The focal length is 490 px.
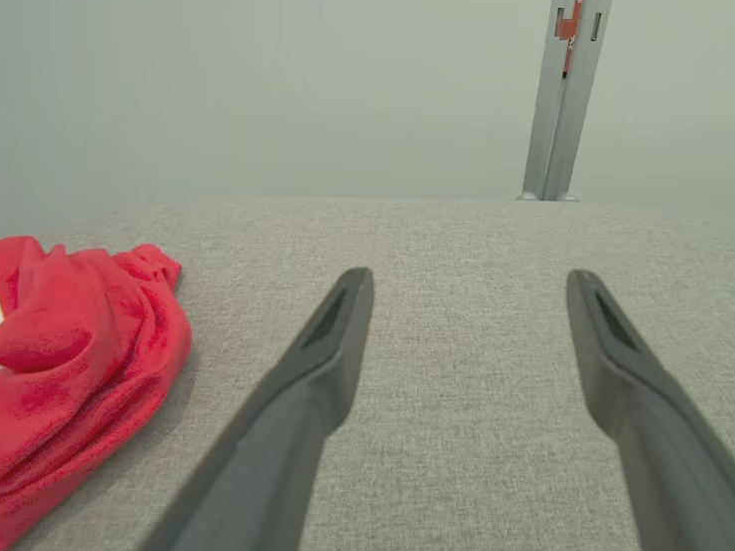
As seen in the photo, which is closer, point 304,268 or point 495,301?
point 495,301

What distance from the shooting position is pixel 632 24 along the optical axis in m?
0.576

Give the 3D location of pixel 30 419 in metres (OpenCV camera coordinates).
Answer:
(-0.118, 0.051, 0.192)

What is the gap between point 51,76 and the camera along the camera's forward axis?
2.211 feet

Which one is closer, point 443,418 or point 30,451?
point 30,451

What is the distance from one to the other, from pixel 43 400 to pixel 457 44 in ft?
1.931

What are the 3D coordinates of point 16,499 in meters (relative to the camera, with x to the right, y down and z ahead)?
(-0.116, 0.075, 0.181)

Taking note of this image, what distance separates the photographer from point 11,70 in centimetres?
67.4

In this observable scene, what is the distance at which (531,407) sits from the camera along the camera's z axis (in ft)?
0.718

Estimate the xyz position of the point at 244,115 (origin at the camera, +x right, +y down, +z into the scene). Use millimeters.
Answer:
(-163, -217, 686)

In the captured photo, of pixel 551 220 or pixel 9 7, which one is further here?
pixel 9 7

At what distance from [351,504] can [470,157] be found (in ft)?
1.932

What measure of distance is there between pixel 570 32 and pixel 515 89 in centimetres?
10.0

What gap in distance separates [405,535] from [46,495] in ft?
0.417

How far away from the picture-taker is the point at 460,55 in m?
0.618

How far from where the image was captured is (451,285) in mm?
298

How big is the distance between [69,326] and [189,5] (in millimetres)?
549

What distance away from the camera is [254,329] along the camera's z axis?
0.900 ft

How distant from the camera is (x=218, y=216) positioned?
1.294 ft

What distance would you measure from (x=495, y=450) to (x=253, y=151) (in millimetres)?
605

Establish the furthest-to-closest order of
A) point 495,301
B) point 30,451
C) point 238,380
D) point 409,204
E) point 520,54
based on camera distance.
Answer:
point 520,54, point 409,204, point 495,301, point 238,380, point 30,451

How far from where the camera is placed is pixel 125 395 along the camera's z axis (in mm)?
206

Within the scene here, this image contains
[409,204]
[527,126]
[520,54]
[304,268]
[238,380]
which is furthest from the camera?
[527,126]
